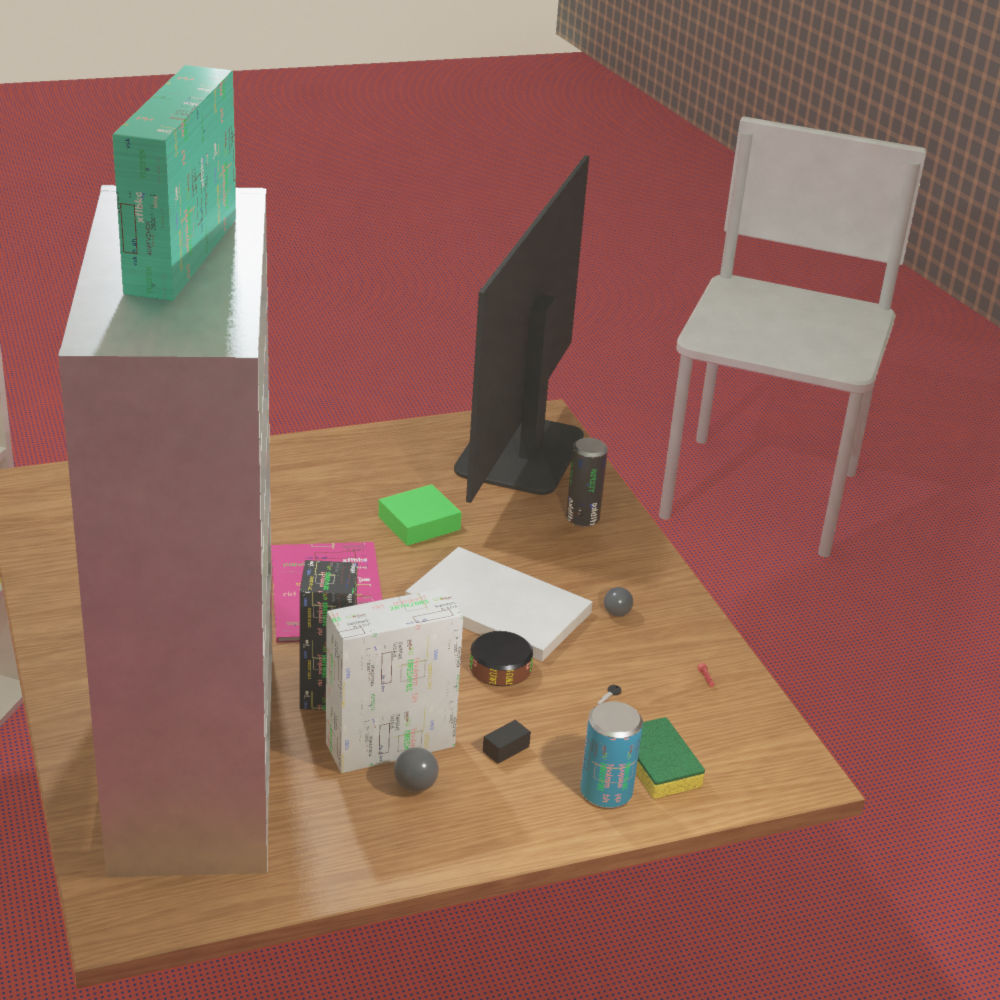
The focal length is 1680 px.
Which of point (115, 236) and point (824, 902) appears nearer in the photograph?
point (115, 236)

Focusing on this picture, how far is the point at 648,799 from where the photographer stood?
208.7cm

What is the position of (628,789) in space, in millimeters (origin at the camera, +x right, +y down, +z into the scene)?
(158, 356, 2061)

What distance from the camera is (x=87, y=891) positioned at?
1.903m

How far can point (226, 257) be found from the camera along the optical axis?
5.758 feet

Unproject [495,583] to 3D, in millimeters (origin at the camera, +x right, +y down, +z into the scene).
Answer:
(-6, 120, 2415)

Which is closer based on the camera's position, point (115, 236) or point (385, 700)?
point (115, 236)

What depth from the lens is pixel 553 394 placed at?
4.424 metres

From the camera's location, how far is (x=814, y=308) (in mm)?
3902

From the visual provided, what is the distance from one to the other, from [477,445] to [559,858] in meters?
0.694

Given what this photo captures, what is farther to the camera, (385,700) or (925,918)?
(925,918)

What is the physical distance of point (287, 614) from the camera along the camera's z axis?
7.688 ft

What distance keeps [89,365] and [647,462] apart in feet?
8.878

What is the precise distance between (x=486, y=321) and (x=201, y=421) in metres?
0.810

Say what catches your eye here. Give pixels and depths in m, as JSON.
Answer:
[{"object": "can", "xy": [611, 754], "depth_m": 2.017}]

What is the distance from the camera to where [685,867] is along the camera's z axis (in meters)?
3.002

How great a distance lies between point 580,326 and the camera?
4.765 metres

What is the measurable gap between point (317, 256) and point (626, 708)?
323.8cm
